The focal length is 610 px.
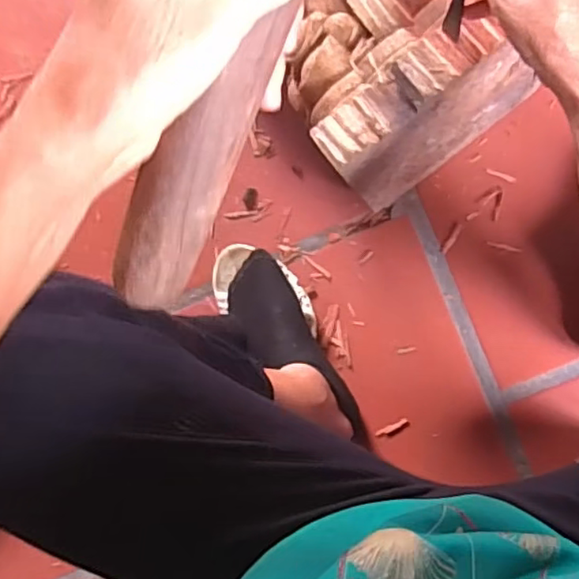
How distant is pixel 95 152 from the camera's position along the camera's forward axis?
0.779 ft

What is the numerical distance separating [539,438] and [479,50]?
418mm

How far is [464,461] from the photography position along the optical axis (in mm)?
660

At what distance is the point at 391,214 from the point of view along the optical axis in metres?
0.686

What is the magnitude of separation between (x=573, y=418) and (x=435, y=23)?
430 mm

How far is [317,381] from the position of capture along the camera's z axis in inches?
24.10

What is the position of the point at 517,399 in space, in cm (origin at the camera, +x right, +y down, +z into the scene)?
(26.1, 12.4, 64.0)

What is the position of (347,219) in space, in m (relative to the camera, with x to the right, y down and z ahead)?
(0.075, -0.080, 0.701)

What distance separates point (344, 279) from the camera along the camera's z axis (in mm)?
697

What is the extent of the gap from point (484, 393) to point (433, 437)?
3.04 inches

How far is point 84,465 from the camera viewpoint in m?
0.391

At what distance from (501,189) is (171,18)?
1.662 feet

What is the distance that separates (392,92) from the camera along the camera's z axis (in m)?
0.475

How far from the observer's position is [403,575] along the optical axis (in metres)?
0.288

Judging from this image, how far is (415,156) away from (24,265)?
39.4 centimetres

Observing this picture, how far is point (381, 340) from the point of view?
68.4 centimetres

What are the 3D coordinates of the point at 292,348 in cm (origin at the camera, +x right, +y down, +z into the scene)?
(1.2, 6.1, 63.4)
